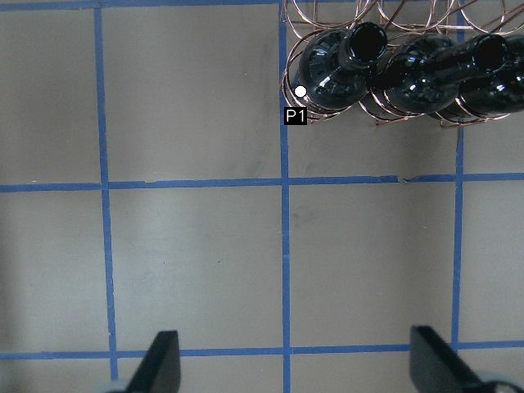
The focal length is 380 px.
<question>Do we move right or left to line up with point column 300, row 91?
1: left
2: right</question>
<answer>2</answer>
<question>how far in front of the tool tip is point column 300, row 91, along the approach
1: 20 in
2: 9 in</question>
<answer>2</answer>
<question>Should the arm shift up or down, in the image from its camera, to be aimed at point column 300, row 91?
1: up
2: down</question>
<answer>1</answer>
